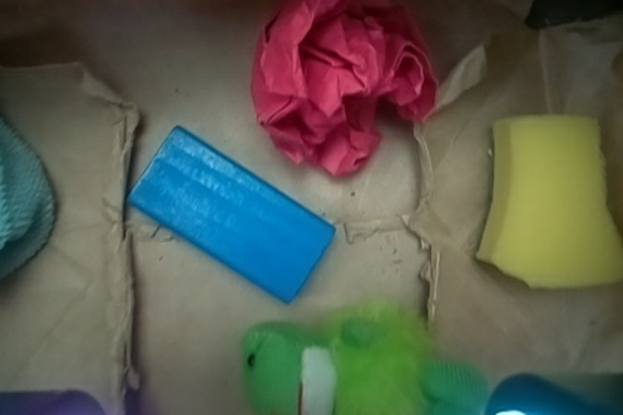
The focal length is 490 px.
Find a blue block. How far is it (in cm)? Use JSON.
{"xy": [192, 189], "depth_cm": 15.8}
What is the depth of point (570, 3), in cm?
16.0
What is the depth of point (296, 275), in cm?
16.0
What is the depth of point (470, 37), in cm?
17.2
